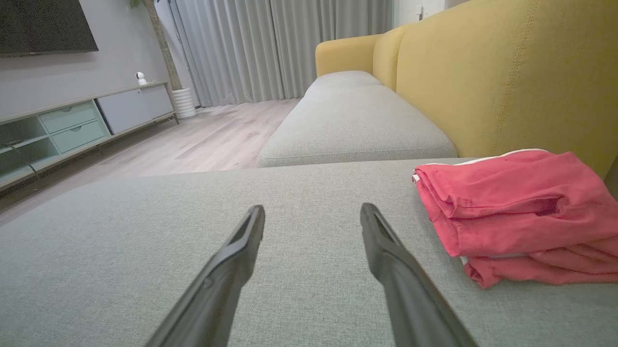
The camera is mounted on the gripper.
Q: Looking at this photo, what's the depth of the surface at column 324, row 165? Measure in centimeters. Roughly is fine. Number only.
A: 49
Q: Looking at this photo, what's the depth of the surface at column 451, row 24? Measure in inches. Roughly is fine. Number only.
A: 27
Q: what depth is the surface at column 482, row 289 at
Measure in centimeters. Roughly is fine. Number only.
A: 20
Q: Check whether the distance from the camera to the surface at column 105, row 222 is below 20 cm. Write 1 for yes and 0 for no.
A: 0
